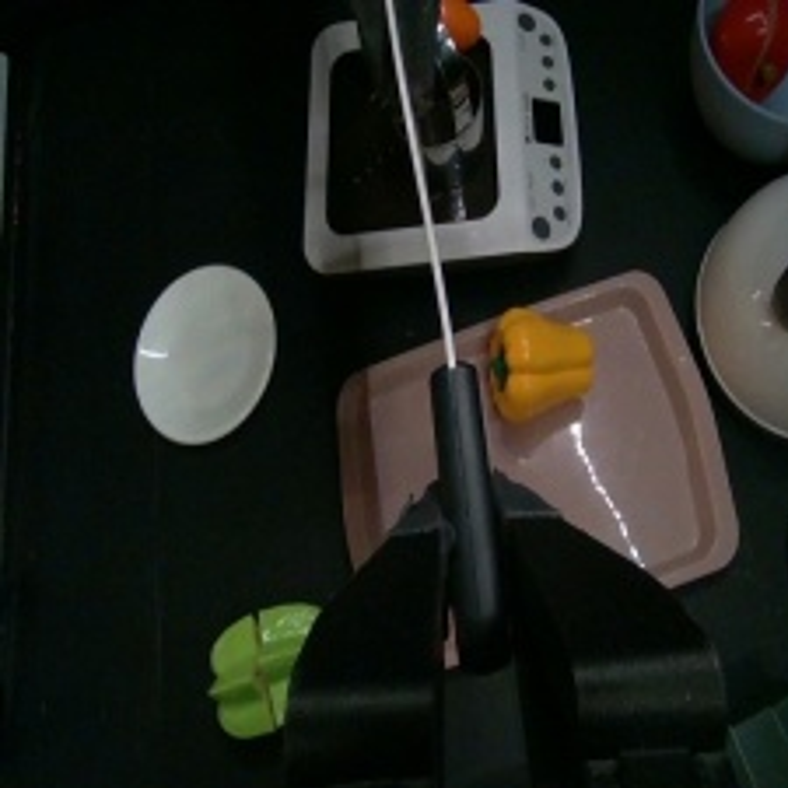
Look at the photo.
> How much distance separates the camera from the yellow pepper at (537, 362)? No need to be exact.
The z-distance from the camera to the yellow pepper at (537, 362) is 31 centimetres.
